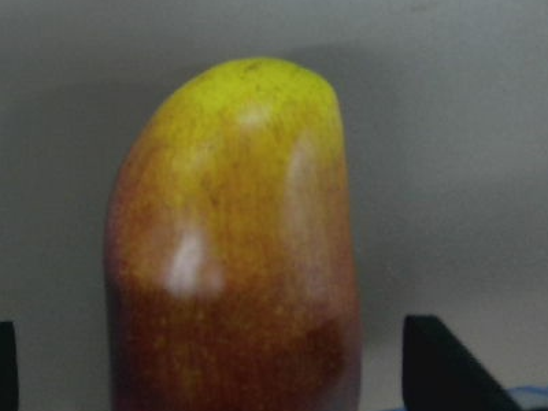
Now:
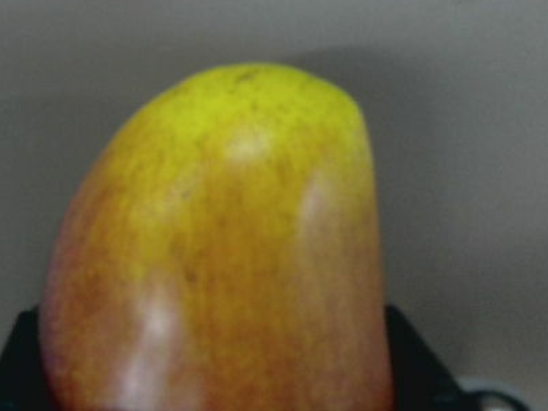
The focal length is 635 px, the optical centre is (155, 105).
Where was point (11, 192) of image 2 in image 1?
[72, 167]
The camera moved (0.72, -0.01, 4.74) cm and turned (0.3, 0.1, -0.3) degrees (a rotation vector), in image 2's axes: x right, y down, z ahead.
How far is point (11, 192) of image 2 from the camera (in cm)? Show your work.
In image 1: (72, 167)
Lens distortion: small
With the camera's turn undone = (72, 167) rotated by (-0.3, -0.1, 0.3) degrees = (70, 170)
Disparity in x = 70 - 11 = 59 px
Pixels from centre = 70 - 155 = -85 px
Depth = (focal length × move right - pixels from centre × move ahead) / disparity = (635 × 0.72 - (-85) × 4.74) / 59 = (457.2 - (-402.9)) / 59 = 860.1 / 59 = 14.6 cm
